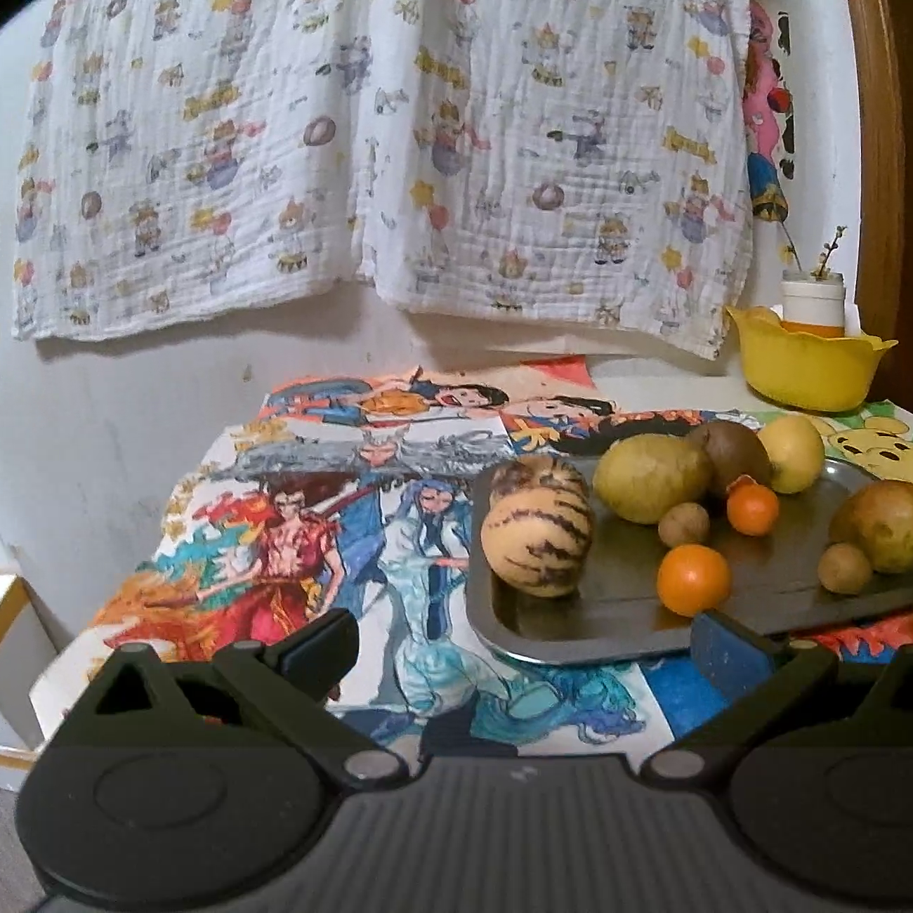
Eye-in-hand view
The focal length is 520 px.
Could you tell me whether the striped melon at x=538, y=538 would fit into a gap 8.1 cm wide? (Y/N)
Y.
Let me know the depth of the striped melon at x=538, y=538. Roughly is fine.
22 cm.
